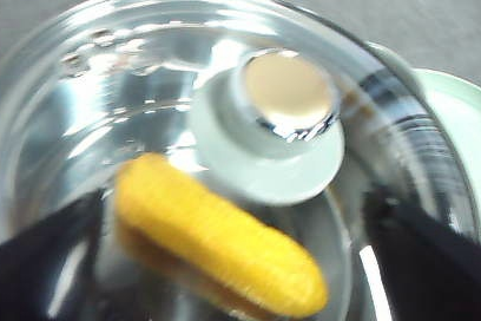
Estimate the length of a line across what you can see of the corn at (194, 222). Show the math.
True size ≈ 13.2 cm
Edges: (118, 173), (323, 305)
Size in pixels = √((323 − 118)² + (305 − 173)²) = 244 px
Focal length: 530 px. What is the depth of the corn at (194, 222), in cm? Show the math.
Depth = focal length × true size ÷ size in pixels = 530 × 13.2 ÷ 244 = 28.7 cm
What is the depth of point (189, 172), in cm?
30.9
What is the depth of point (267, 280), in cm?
27.9
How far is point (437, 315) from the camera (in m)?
0.099
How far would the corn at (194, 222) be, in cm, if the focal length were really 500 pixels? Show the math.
Depth = focal length × true size ÷ size in pixels = 500 × 13.2 ÷ 244 = 27.0 cm
